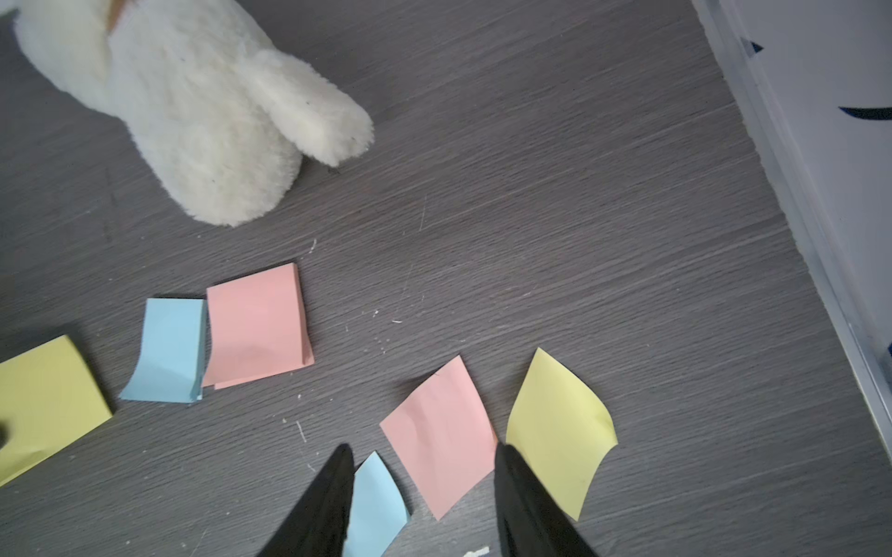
> What left/right and up/down correction puts the white plush toy dead ahead of the jaws? (Unit: inches) Number only. Use signs: + is left and up.
+4.4, +3.6
> The gripper needs to line up with the pink page at pixel <438, 428>; what side-to-side move does that take? (Unit: inches) Number only. Count left as positive.
-0.2
> remaining gripper advance to the white plush toy? (Unit: inches) Number only.
4.9
> How much more forward travel do the fingers need to be level with the pink page at pixel <438, 428>? (Unit: inches) Number only.
3.8
